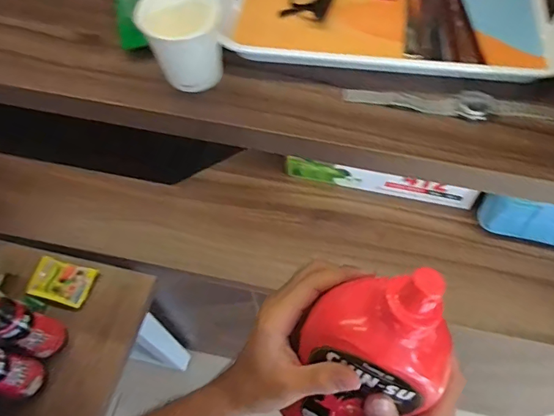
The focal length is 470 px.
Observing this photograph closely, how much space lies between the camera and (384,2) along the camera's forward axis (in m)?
0.505

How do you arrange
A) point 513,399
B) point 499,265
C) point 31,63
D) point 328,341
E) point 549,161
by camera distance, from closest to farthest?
point 328,341
point 549,161
point 31,63
point 499,265
point 513,399

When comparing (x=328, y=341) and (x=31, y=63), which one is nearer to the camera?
(x=328, y=341)

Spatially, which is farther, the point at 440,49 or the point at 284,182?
the point at 284,182

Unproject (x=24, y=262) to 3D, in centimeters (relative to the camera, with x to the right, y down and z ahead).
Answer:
(-41.2, 9.1, 80.6)

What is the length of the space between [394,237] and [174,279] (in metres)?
0.481

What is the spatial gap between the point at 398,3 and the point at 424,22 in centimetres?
4.0

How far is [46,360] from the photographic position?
745 millimetres

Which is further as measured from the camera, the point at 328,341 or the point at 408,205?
the point at 408,205

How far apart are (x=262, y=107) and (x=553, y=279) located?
643mm

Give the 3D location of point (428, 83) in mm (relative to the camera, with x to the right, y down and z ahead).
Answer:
(145, -119, 447)

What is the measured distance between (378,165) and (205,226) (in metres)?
0.546

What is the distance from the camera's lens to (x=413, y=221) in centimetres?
85.3

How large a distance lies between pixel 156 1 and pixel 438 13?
282mm

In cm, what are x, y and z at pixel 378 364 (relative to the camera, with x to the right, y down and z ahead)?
(6.5, 10.1, 29.5)

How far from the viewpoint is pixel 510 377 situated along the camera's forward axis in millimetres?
988

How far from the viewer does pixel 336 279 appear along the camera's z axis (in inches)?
13.11

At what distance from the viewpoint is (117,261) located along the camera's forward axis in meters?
0.936

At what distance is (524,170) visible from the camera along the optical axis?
16.39 inches

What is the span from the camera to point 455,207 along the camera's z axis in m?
0.849

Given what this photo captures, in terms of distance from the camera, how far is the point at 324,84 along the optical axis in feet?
1.491

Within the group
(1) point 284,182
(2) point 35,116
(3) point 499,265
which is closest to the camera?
(3) point 499,265

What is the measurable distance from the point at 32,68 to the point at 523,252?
770 mm
